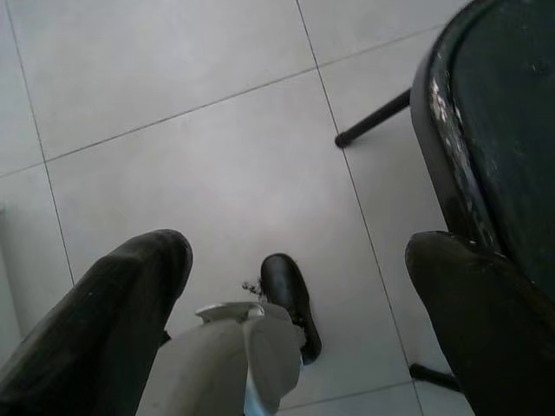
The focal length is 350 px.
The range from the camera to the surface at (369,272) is 23.9 inches.
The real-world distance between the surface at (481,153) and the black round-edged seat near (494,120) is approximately 0.8 inches.
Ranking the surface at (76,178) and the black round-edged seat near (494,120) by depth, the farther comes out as the surface at (76,178).
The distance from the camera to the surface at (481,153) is 7.6 inches.
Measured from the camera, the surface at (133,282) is 2.8 inches away.
